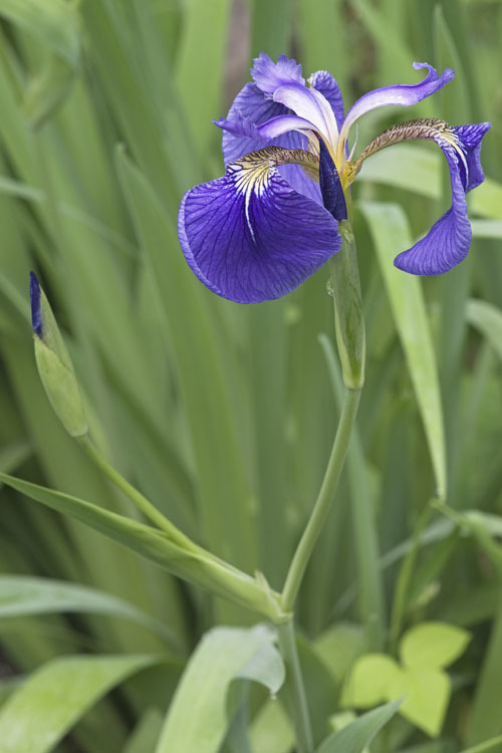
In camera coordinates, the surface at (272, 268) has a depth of 28.2 cm.
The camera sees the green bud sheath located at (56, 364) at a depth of 31.8 cm.
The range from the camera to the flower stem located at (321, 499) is 31.7 cm.
